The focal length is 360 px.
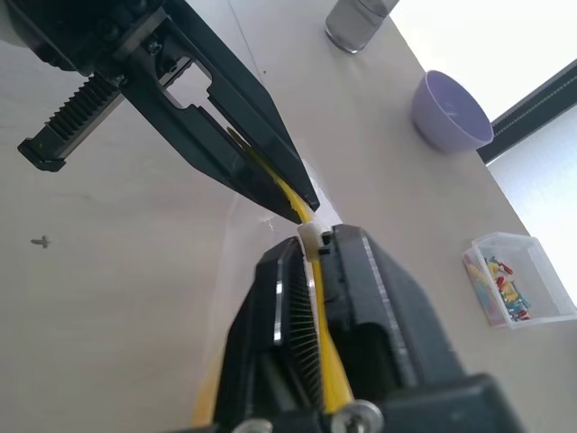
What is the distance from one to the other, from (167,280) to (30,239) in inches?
2.90

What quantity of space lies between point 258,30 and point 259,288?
0.43 meters

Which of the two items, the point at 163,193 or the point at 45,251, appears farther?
the point at 163,193

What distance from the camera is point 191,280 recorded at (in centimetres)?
21.8

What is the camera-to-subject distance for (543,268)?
1.443 ft

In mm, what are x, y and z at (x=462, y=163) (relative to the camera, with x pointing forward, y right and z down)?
(572, 286, -82)

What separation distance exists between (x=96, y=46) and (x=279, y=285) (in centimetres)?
9.4

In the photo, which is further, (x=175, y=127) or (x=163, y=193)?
(x=163, y=193)

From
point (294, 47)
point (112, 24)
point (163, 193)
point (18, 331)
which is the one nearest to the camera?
point (112, 24)

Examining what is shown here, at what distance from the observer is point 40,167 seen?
130mm

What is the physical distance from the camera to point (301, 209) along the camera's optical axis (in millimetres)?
118

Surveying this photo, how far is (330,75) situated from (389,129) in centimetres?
11.2

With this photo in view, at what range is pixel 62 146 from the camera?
129 millimetres

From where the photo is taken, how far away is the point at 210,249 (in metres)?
0.24

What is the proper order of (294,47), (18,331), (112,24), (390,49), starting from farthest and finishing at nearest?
(390,49) → (294,47) → (18,331) → (112,24)

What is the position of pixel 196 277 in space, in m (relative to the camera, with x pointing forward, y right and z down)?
(0.220, -0.056, 0.039)

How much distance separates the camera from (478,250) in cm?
41.2

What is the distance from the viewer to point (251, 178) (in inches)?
4.74

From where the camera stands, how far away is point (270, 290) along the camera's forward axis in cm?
7.4

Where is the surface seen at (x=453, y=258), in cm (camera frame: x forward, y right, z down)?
(41.8, 19.8, 5.3)

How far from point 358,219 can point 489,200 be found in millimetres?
324

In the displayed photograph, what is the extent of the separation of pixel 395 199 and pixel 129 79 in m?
0.35
